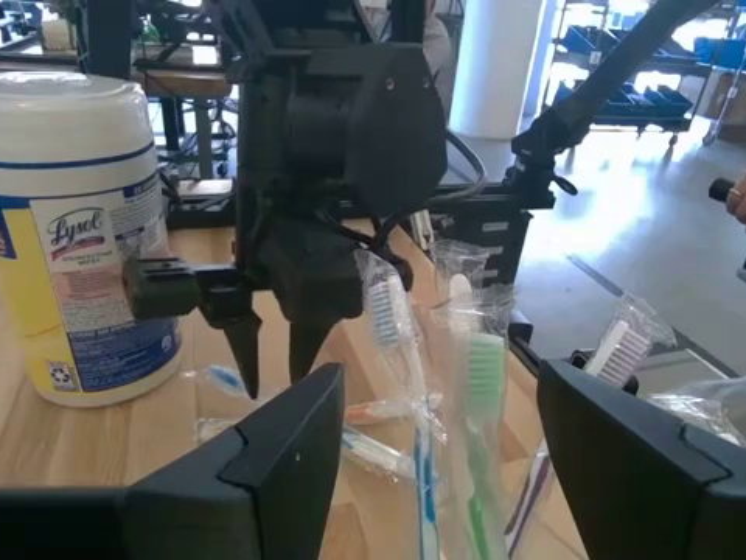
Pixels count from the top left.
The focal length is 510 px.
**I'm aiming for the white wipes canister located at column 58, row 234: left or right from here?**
Hmm, left.

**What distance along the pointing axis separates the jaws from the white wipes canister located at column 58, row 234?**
The white wipes canister located at column 58, row 234 is 188 millimetres ahead.

